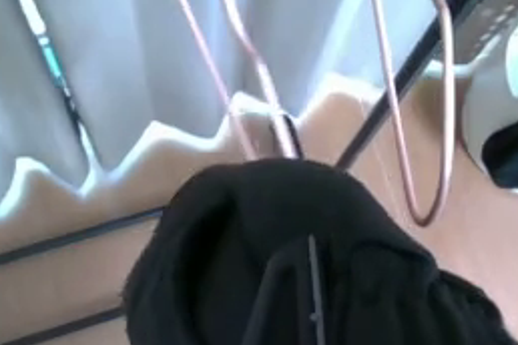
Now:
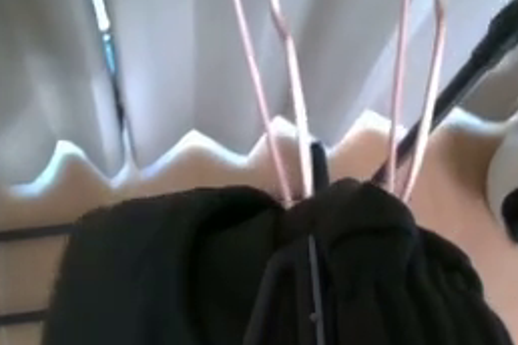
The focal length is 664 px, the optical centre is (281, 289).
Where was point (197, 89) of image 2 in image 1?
[151, 80]
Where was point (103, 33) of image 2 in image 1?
[40, 37]
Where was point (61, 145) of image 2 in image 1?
[20, 163]
